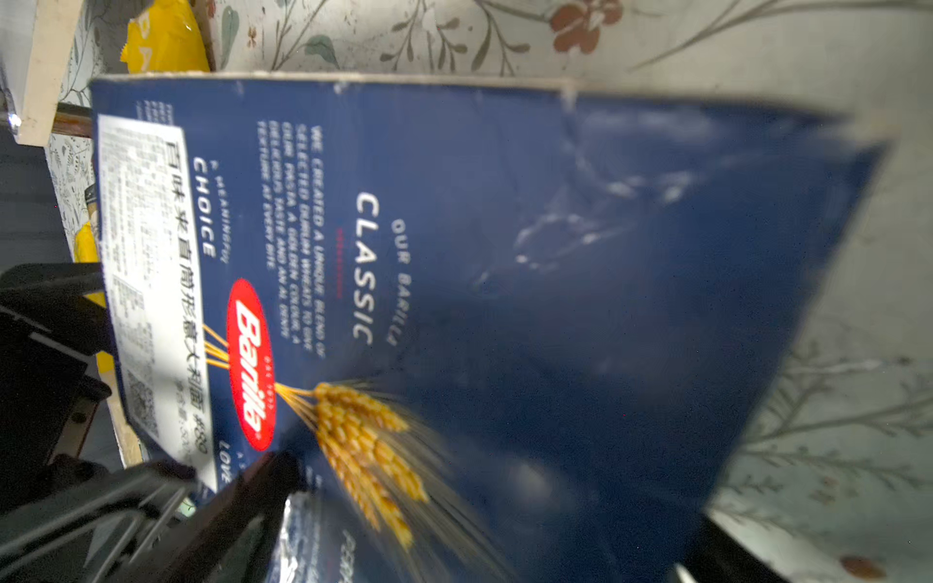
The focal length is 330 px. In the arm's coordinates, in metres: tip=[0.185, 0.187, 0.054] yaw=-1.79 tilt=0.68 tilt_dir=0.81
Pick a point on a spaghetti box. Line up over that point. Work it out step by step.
Spaghetti box: at (357, 217)
Spot straight below the gripper: (446, 470)
Gap right in the picture ≈ -0.002 m
Gap up in the picture ≈ 0.066 m
Picture right, in the arm's axes = (cos(yaw), sin(yaw)) = (cos(-1.79), sin(-1.79)) = (-0.217, -0.976)
Picture up, in the arm's axes = (-sin(yaw), cos(yaw)) = (0.976, -0.217)
Move = gap right × picture right + gap up × picture up = -0.002 × (-0.217, -0.976) + 0.066 × (0.976, -0.217) = (0.065, -0.012) m
Target = tip + move = (0.185, 0.187) + (0.065, -0.012) = (0.250, 0.175) m
Distance to move = √(0.065² + (-0.012)²) = 0.066 m
Lined up already (within 0.02 m)? 0.066 ≥ 0.02, so no
